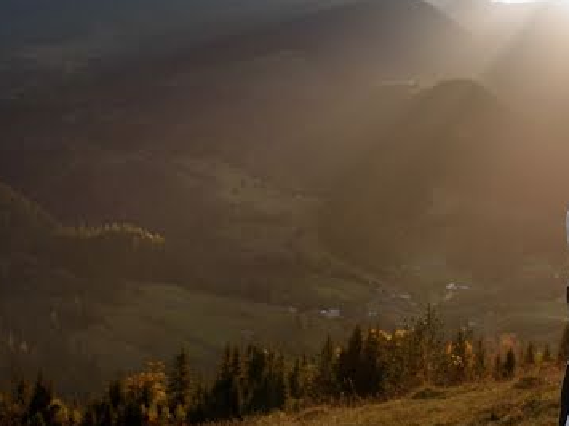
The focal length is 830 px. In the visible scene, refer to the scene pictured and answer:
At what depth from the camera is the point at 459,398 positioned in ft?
83.3

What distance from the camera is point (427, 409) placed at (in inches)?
964

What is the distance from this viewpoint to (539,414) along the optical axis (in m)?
19.8

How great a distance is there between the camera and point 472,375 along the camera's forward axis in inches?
1570

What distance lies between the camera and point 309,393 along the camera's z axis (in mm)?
61383

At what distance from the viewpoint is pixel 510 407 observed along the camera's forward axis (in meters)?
21.0

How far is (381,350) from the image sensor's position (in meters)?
67.6

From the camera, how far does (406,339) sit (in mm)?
63710
